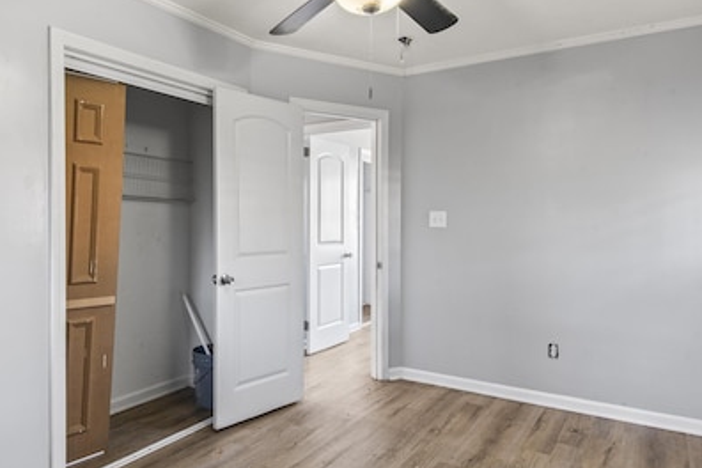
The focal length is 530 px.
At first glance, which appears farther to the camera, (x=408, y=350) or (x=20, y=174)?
(x=408, y=350)

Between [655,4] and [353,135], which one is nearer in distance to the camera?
[655,4]

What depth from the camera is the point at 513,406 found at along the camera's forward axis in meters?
3.72

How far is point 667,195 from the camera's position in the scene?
3.46 metres

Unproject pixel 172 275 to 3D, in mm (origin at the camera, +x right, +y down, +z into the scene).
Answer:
(-1329, 310, 3741)

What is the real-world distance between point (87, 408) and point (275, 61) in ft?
8.01

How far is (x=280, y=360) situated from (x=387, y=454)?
36.5 inches

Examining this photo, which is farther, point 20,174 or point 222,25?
point 222,25

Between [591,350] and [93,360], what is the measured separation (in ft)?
10.1

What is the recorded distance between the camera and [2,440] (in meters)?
1.96

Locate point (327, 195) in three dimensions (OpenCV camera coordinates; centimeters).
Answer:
(-27, -38, 531)

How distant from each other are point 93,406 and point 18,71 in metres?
1.69

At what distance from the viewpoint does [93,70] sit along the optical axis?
2374 millimetres

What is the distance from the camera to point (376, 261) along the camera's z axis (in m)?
4.17

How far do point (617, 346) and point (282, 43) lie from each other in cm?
291

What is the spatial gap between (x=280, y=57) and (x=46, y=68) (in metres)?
1.72

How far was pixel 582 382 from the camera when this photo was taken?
368 cm

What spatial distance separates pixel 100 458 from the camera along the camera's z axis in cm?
259

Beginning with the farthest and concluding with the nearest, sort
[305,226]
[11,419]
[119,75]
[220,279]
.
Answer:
1. [305,226]
2. [220,279]
3. [119,75]
4. [11,419]

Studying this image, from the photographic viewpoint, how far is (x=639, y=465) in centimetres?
291

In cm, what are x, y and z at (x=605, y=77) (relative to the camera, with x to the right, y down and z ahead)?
(157, -99, 359)

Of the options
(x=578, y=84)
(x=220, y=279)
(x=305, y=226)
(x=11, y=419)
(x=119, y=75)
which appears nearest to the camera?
(x=11, y=419)

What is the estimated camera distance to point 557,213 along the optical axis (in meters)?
3.75
